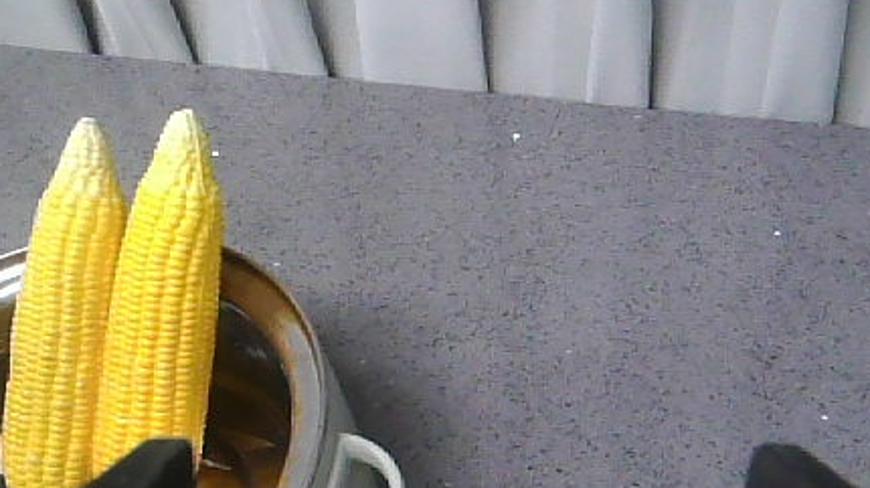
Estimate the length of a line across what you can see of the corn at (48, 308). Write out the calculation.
Physical span ≈ 3.9 cm
Edges: (17, 304), (105, 316)
Span in the image = sqrt((105 - 17)^2 + (316 - 304)^2) = 89 px
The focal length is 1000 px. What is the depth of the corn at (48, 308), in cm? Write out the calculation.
Depth = focal length * physical span / span in the image = 1000 * 3.9 / 89 = 43.8 cm
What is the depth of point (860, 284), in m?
0.592
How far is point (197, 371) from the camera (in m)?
0.450
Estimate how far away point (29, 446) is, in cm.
45.4
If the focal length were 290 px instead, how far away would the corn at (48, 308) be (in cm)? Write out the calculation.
Depth = focal length * physical span / span in the image = 290 * 3.9 / 89 = 12.7 cm
